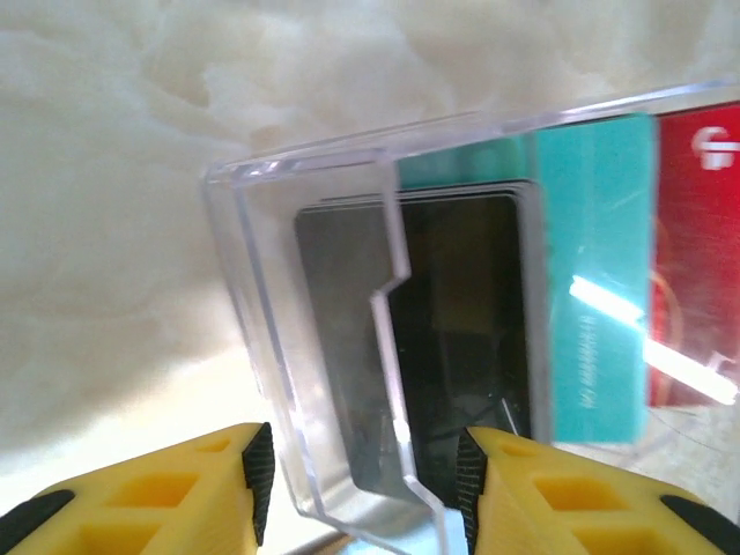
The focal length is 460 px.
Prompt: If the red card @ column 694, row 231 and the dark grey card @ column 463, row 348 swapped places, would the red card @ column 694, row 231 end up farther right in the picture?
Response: No

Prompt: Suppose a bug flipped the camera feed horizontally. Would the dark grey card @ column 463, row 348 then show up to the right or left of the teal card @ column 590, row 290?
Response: Right

